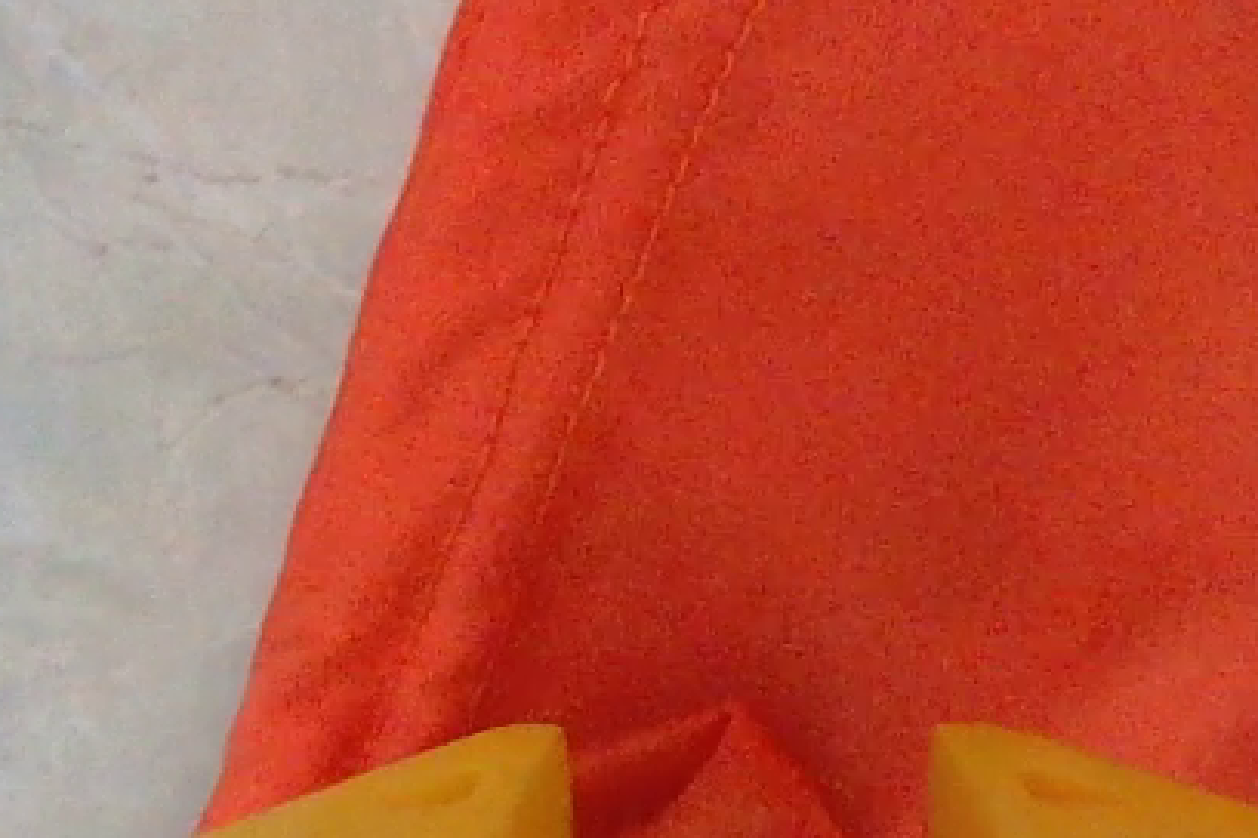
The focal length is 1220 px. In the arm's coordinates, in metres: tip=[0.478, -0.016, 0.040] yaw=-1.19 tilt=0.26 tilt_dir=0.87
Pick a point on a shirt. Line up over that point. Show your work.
Shirt: at (880, 266)
Where the gripper would land: (769, 678)
Error right in the image ~ 0.009 m
Error up in the image ~ 0.038 m
Image right, in the arm's axes = (cos(yaw), sin(yaw)) = (cos(-1.19), sin(-1.19)) = (0.372, -0.928)
Image up, in the arm's axes = (-sin(yaw), cos(yaw)) = (0.928, 0.372)
Move = error right * image right + error up * image up = 0.009 * (0.372, -0.928) + 0.038 * (0.928, 0.372) = (0.039, 0.006) m
Goal = tip + move = (0.478, -0.016) + (0.039, 0.006) = (0.517, -0.010) m
Distance to move = sqrt(0.039**2 + 0.006**2) = 0.039 m
Lined up before moving (within 0.02 m)? 0.039 >= 0.02, so no
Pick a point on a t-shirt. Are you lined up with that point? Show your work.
T-shirt: at (1157, 143)
Where the gripper would land: (769, 678)
Error right in the image ~ 0.030 m
Error up in the image ~ 0.048 m
Image right, in the arm's axes = (cos(yaw), sin(yaw)) = (cos(-1.19), sin(-1.19)) = (0.372, -0.928)
Image up, in the arm's axes = (-sin(yaw), cos(yaw)) = (0.928, 0.372)
Move = error right * image right + error up * image up = 0.030 * (0.372, -0.928) + 0.048 * (0.928, 0.372) = (0.056, -0.010) m
Goal = tip + move = (0.478, -0.016) + (0.056, -0.010) = (0.534, -0.026) m
Distance to move = sqrt(0.056**2 + (-0.010)**2) = 0.057 m
Lined up (within 0.02 m)? 0.057 >= 0.02, so no
